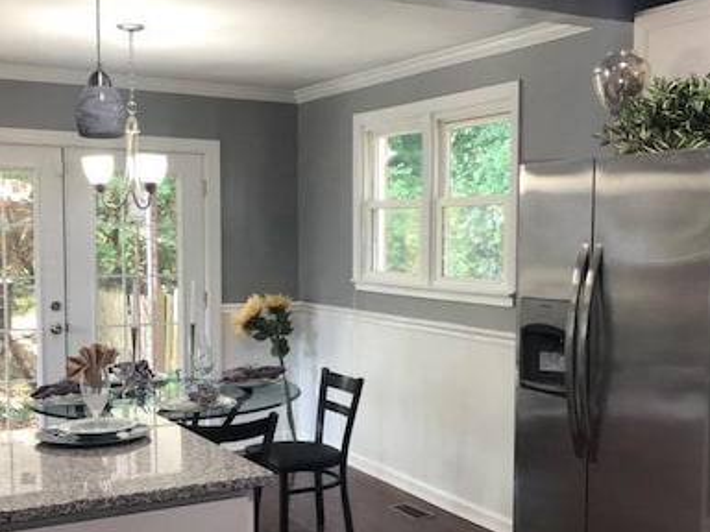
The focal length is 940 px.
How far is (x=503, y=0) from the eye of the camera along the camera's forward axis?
3174mm

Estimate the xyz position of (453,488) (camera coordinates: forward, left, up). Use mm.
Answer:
(4882, -519, -1168)

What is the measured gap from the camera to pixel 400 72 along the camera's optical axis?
17.4ft

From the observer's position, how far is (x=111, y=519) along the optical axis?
2.13m

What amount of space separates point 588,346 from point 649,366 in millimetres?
212

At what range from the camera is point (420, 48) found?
486 centimetres

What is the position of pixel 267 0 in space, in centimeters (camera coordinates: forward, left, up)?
(386, 35, 106)

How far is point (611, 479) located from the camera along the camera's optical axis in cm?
283

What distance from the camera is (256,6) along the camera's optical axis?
396cm

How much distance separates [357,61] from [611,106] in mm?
2457

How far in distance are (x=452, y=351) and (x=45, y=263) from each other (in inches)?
97.3

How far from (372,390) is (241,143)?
1830 millimetres

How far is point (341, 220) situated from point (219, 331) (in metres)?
1.08

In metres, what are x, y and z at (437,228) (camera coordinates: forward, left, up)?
(5.06, -0.44, 0.20)

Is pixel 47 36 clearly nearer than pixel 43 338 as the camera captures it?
Yes

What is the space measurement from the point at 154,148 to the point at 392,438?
2.29 meters

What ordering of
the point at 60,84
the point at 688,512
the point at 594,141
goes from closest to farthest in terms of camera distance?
the point at 688,512, the point at 594,141, the point at 60,84

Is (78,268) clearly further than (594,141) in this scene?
Yes

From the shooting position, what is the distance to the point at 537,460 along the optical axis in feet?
10.2

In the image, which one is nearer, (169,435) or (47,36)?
(169,435)

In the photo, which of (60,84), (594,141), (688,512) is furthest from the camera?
(60,84)

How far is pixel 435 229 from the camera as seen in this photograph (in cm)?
506

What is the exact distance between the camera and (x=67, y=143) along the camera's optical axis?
5604mm
